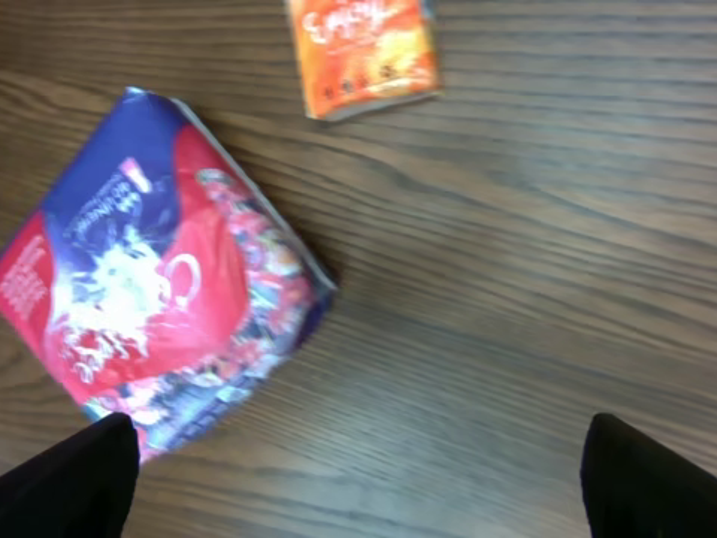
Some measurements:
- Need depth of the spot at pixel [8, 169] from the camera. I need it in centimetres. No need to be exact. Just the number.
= 28
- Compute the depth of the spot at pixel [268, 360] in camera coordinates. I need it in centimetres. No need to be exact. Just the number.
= 19
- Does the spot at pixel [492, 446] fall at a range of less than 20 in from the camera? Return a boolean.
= True
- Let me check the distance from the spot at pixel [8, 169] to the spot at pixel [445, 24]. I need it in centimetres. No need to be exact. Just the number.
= 26
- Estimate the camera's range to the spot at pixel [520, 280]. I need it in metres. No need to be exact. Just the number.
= 0.22
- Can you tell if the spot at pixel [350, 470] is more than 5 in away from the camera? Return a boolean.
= True
